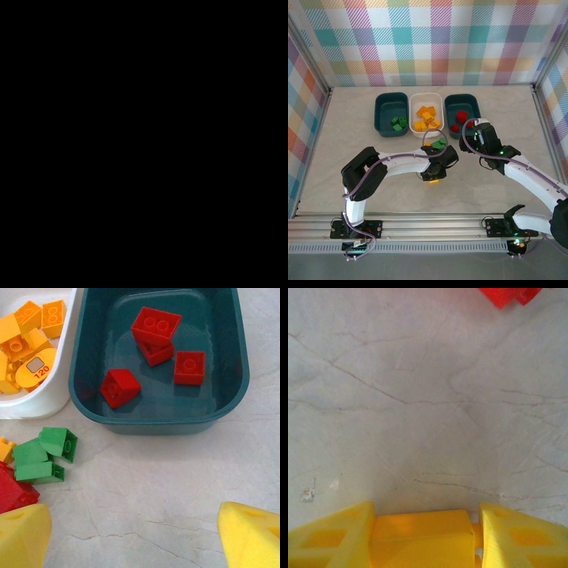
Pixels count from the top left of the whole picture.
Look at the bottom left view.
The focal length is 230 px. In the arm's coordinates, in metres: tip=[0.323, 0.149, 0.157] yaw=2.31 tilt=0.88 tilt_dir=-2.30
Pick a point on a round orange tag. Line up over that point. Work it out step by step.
Round orange tag: pixel (35, 366)
Going straight down, the gripper lands at: (152, 524)
Offset right in the image ≈ -0.130 m
Offset up in the image ≈ 0.175 m
Image right, in the arm's axes = (cos(yaw), sin(yaw)) = (cos(2.31), sin(2.31)) = (-0.674, 0.739)
Image up, in the arm's axes = (-sin(yaw), cos(yaw)) = (-0.739, -0.674)
Move = offset right × image right + offset up × image up = -0.130 × (-0.674, 0.739) + 0.175 × (-0.739, -0.674) = (-0.042, -0.214) m
Goal = tip + move = (0.323, 0.149) + (-0.042, -0.214) = (0.281, -0.065) m
Length of the move = √((-0.042)² + (-0.214)²) = 0.218 m
Lined up already (within 0.02 m)? 0.218 ≥ 0.02, so no
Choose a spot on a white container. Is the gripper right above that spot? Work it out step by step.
White container: pixel (15, 407)
Going straight down, the gripper lands at: (152, 524)
Offset right in the image ≈ -0.135 m
Offset up in the image ≈ 0.113 m
Image right, in the arm's axes = (cos(yaw), sin(yaw)) = (cos(2.31), sin(2.31)) = (-0.674, 0.739)
Image up, in the arm's axes = (-sin(yaw), cos(yaw)) = (-0.739, -0.674)
Move = offset right × image right + offset up × image up = -0.135 × (-0.674, 0.739) + 0.113 × (-0.739, -0.674) = (0.007, -0.176) m
Goal = tip + move = (0.323, 0.149) + (0.007, -0.176) = (0.330, -0.027) m
Length of the move = √(0.007² + (-0.176)²) = 0.176 m
Lined up (within 0.02 m)? 0.176 ≥ 0.02, so no
